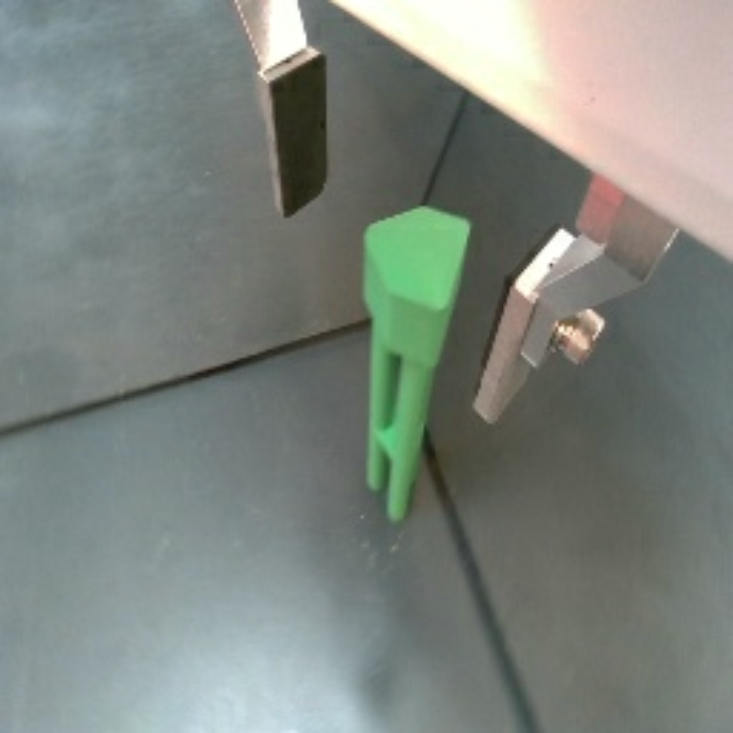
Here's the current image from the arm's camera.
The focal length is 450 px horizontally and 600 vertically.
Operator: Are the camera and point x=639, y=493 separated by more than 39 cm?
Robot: no
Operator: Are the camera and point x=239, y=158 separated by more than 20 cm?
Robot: yes
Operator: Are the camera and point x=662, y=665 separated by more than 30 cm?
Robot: no
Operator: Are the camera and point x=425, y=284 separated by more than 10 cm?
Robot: yes
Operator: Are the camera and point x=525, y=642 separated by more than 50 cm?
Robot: no
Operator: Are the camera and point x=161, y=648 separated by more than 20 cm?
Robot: yes
